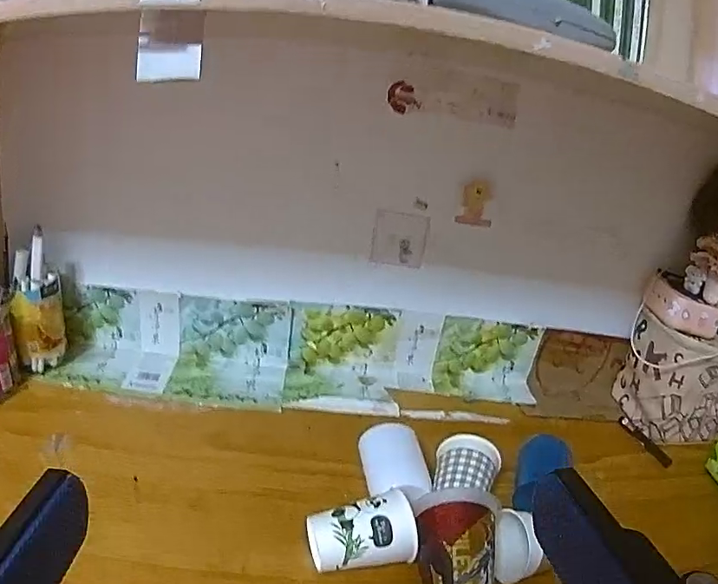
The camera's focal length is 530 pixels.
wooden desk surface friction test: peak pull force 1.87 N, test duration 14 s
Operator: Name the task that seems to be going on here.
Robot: Gathering or stacking cups
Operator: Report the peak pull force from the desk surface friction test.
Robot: The peak pull force was 1.87 N.
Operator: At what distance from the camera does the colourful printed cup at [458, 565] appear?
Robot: About 376 mm
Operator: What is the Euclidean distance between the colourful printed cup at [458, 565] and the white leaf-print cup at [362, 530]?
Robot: About 85 mm
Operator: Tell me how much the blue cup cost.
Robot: Can't tell from the photo.
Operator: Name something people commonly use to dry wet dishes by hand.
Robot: A tea towel
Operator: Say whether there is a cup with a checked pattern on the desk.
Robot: Yes, there is a checked cup on the desk.
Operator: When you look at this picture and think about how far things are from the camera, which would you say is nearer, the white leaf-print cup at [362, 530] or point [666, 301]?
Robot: The white leaf-print cup at [362, 530]
